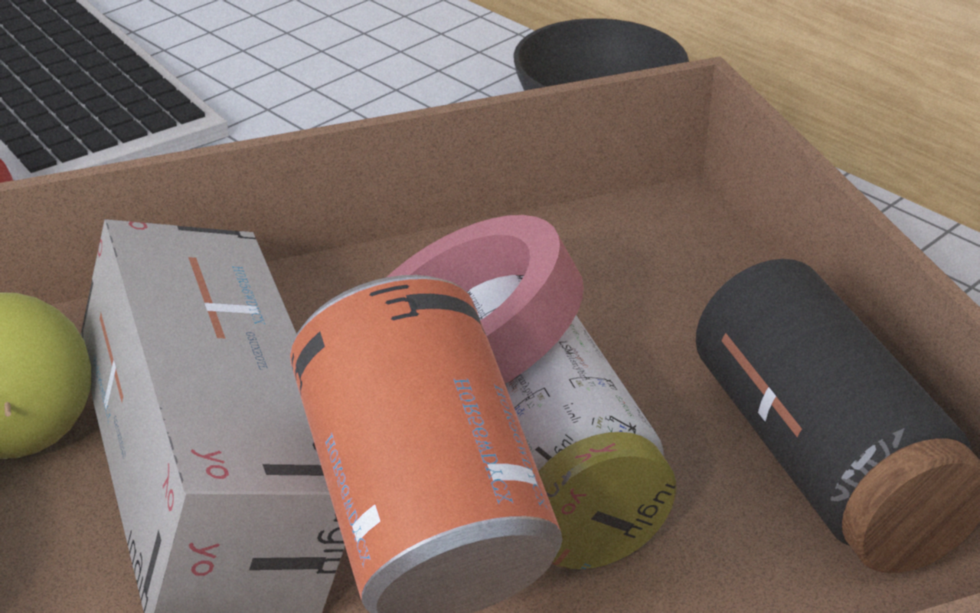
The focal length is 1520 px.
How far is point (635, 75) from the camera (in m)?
0.84
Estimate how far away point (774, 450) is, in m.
0.66
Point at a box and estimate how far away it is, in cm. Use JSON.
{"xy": [207, 424], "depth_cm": 58.9}
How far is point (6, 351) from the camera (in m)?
0.65
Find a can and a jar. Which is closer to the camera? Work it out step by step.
Can: pixel (422, 449), depth ≈ 52.1 cm
Jar: pixel (841, 416), depth ≈ 62.5 cm
Depths: 52.1 < 62.5
Answer: can
